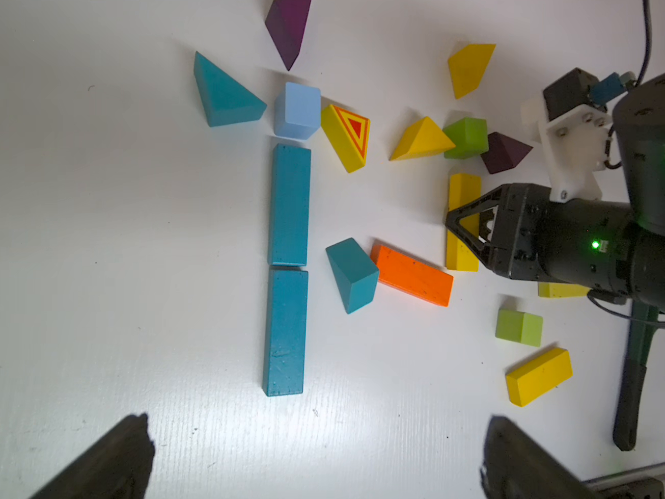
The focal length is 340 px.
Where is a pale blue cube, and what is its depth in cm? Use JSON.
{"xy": [299, 100], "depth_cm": 26.0}
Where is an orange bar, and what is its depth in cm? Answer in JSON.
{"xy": [411, 276], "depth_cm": 31.4}
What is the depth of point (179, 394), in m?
0.244
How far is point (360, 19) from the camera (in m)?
0.320
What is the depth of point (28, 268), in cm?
21.4
